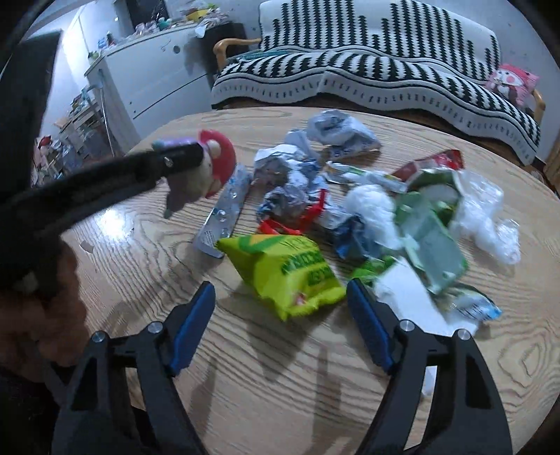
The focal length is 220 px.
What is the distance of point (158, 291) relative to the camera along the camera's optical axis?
192mm

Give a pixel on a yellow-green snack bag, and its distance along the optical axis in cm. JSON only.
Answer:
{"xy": [285, 271], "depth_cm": 12.4}

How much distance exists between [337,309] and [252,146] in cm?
27.7

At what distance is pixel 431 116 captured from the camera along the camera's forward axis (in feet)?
1.967

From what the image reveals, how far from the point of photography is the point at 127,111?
2.652 ft

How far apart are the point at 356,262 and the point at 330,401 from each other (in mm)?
119

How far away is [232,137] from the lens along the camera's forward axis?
1.185ft

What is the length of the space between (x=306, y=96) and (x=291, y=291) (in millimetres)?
883

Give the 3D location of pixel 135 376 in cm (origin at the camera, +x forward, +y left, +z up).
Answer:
(13.4, 14.0, -14.1)

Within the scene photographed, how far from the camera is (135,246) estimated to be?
0.776 ft

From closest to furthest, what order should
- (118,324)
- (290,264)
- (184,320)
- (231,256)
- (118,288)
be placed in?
(184,320) → (290,264) → (231,256) → (118,324) → (118,288)

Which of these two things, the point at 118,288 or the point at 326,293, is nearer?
the point at 326,293

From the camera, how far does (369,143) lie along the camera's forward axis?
242 millimetres

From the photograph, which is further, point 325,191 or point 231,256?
point 325,191

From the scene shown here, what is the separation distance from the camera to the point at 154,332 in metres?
0.064

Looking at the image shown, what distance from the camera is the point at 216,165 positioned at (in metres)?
0.163

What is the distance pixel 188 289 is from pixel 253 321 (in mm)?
74

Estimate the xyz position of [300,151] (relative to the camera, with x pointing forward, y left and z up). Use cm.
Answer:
(23.8, -2.3, 9.2)
